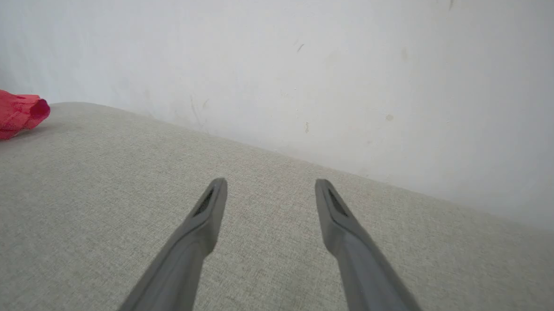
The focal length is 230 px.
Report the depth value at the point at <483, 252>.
18.9 centimetres.

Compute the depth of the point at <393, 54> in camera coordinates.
30.4 centimetres.

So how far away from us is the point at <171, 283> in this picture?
6.1 centimetres.

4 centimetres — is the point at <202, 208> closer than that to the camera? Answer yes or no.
No.

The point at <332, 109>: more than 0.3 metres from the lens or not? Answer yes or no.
Yes.

